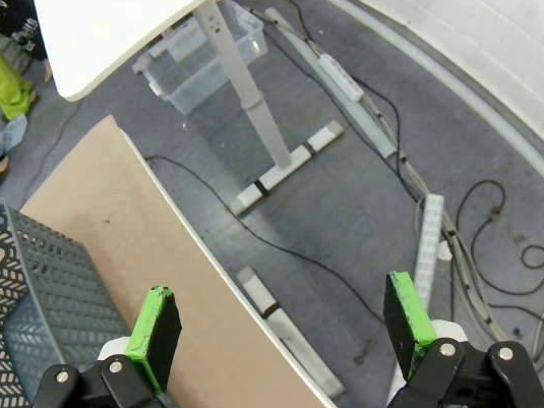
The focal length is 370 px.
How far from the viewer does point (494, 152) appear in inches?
46.33

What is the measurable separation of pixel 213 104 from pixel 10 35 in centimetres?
144.7

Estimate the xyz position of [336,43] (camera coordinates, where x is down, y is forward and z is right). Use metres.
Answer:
(-0.705, 1.507, 0.275)

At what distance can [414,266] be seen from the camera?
3.766 feet

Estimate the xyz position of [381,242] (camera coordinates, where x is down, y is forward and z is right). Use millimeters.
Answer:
(129, 1201, 367)

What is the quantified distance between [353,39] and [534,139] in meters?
0.868

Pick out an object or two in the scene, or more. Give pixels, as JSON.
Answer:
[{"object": "cable-strewn grey floor", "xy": [421, 157]}]

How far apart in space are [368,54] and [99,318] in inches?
57.75

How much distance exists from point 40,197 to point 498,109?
1419 millimetres

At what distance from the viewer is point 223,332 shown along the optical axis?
1.066 ft

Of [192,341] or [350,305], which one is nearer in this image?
[192,341]

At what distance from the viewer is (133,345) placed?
10.1 cm

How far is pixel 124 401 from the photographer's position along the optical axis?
0.260 ft

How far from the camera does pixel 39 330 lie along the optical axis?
37.9 centimetres

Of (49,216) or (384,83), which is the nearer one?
(49,216)

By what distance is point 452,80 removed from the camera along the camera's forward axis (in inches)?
50.86

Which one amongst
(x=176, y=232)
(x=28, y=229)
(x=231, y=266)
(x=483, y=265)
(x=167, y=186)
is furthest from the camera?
(x=167, y=186)

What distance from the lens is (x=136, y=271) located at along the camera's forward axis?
0.369 meters
